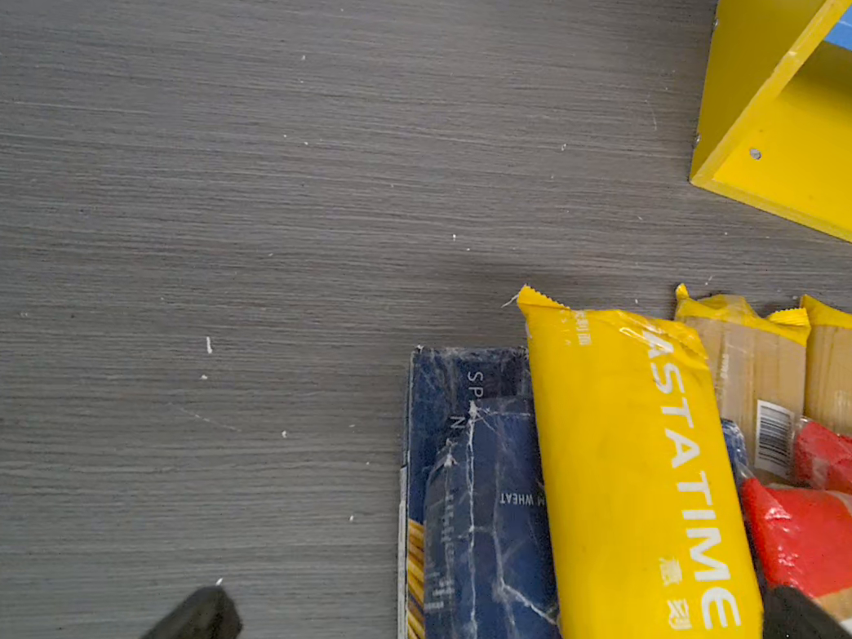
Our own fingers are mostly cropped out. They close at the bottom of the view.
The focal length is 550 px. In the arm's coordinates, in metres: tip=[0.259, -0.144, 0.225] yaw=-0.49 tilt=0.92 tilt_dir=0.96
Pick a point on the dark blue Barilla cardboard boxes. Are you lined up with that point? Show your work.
Dark blue Barilla cardboard boxes: pixel (475, 519)
Where the gripper would land if lowered straight down: (431, 606)
Gap right in the picture ≈ 0.015 m
Gap up in the picture ≈ 0.029 m
Picture right, in the arm's axes = (cos(yaw), sin(yaw)) = (cos(-0.49), sin(-0.49)) = (0.882, -0.471)
Picture up, in the arm's axes = (-sin(yaw), cos(yaw)) = (0.471, 0.882)
Move = gap right × picture right + gap up × picture up = 0.015 × (0.882, -0.471) + 0.029 × (0.471, 0.882) = (0.027, 0.019) m
Goal = tip + move = (0.259, -0.144) + (0.027, 0.019) = (0.286, -0.125) m
Distance to move = √(0.027² + 0.019²) = 0.033 m
Lined up (within 0.02 m)? 0.033 ≥ 0.02, so no
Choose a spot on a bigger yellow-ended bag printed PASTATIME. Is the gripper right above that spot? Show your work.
Bigger yellow-ended bag printed PASTATIME: pixel (644, 519)
Where the gripper would land if lowered straight down: (431, 606)
Gap right in the picture ≈ 0.078 m
Gap up in the picture ≈ 0.027 m
Picture right, in the arm's axes = (cos(yaw), sin(yaw)) = (cos(-0.49), sin(-0.49)) = (0.882, -0.471)
Picture up, in the arm's axes = (-sin(yaw), cos(yaw)) = (0.471, 0.882)
Move = gap right × picture right + gap up × picture up = 0.078 × (0.882, -0.471) + 0.027 × (0.471, 0.882) = (0.082, -0.013) m
Goal = tip + move = (0.259, -0.144) + (0.082, -0.013) = (0.341, -0.157) m
Distance to move = √(0.082² + (-0.013)²) = 0.083 m
Lined up (within 0.02 m)? 0.083 ≥ 0.02, so no
